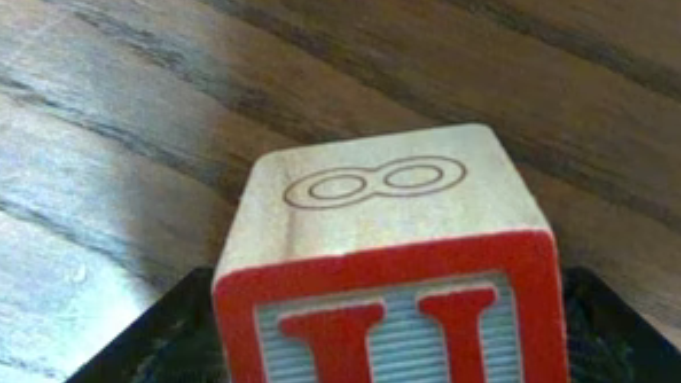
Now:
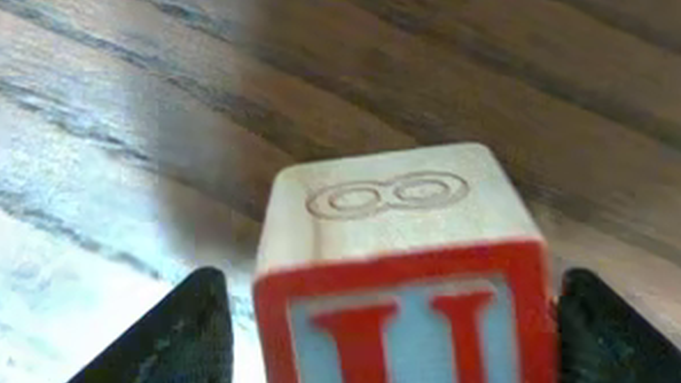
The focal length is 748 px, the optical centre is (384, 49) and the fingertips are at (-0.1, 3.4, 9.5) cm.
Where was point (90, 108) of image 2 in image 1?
out of view
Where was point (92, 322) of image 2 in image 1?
[2, 288]
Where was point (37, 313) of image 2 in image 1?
out of view
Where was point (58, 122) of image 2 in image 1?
out of view
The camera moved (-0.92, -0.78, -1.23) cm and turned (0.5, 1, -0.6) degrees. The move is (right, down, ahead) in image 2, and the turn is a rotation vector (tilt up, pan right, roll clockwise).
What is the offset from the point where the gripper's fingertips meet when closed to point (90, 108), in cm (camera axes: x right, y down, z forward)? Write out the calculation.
Match in image 1: out of view, so can't triangulate
Depth ≈ 10.0 cm
Right of the camera = (x − centre x) × depth ÷ focal length = (90 − 384) × 10.0 ÷ 748 = -3.9 cm
Down from the camera = (y − centre y) × depth ÷ focal length = (108 − 49) × 10.0 ÷ 748 = 0.8 cm
From the fingertips = (right, down, depth) − fingertips = (-3.9, 0.8, 10.0) − (-0.1, 3.4, 9.5) = (-3.8, -2.6, 0.5) cm
Would the fingertips close on that exact spot? no
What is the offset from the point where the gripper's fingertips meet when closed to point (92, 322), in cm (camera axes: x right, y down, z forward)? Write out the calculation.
Match in image 1: (2, 288)
Lens distortion: small
Without the rotation = (2, 288) rotated by (-0.5, -1, 0.6) degrees = (-18, 293)
Shift in x = -18 − 92 = -110 px
Pixels from centre = -18 − 384 = -402 px
Depth = (focal length × move right − pixels from centre × move ahead) ÷ shift = (748 × (-0.92) − (-402) × (-1.23)) ÷ (-110) = (-688.16 − 494.46) ÷ (-110) = -1182.62 ÷ (-110) = 10.8 cm
Right of the camera = (x − centre x) × depth ÷ focal length = (92 − 384) × 10.8 ÷ 748 = -4.2 cm
Down from the camera = (y − centre y) × depth ÷ focal length = (322 − 49) × 10.8 ÷ 748 = 3.9 cm
From the fingertips = (right, down, depth) − fingertips = (-4.2, 3.9, 10.8) − (-0.1, 3.4, 9.5) = (-4.1, 0.5, 1.3) cm
Would the fingertips close on that exact spot? maybe
